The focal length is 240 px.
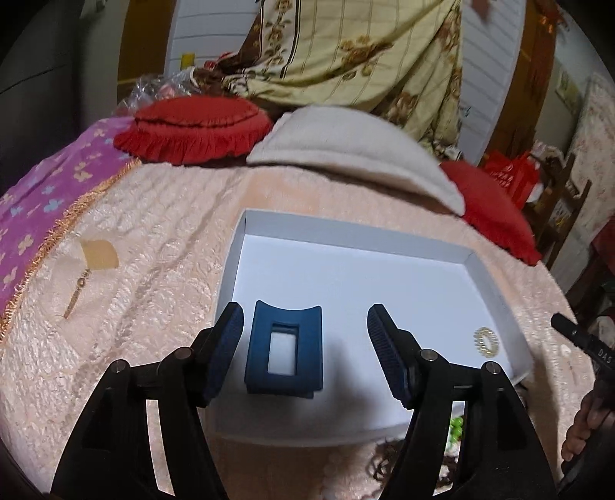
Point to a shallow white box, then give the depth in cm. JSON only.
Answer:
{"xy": [246, 227], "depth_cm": 25.1}

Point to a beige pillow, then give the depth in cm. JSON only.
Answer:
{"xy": [350, 144], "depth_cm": 38.0}

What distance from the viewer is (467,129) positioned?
0.93 m

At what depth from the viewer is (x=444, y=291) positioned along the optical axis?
10.17 inches

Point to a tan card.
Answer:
(96,256)

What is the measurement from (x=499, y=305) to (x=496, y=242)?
0.27 metres

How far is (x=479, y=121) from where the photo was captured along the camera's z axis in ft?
2.87

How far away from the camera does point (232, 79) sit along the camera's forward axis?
26.41 inches

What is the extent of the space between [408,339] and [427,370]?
0.061ft

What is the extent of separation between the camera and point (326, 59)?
2.229ft

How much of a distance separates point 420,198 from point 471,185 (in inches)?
7.48

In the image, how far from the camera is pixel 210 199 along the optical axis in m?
0.29

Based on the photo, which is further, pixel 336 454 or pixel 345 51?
pixel 345 51

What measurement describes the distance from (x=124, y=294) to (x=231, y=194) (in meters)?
0.18

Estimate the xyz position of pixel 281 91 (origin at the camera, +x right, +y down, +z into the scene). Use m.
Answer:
(-0.078, -0.556, 0.681)

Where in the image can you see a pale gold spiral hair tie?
(485, 337)

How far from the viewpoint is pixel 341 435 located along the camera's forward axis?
0.13m

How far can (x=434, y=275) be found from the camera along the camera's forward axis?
27.8cm

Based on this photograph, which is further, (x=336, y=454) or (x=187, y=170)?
(x=187, y=170)

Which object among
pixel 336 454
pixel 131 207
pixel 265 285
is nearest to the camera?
pixel 336 454

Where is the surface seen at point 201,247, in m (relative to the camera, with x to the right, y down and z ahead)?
(-0.099, -0.005, 0.214)
